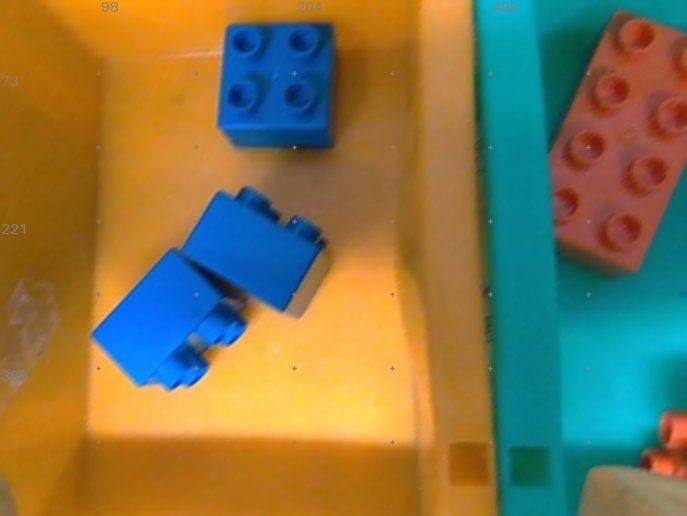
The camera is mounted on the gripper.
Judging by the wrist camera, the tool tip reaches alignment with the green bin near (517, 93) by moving up.
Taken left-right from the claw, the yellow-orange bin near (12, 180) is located 2.8 in to the left.
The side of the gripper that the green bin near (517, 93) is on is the right.
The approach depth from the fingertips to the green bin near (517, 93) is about 2.0 in.
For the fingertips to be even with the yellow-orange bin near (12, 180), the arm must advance 3.5 in.
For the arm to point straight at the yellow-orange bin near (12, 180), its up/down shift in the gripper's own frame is 0.6 in up.
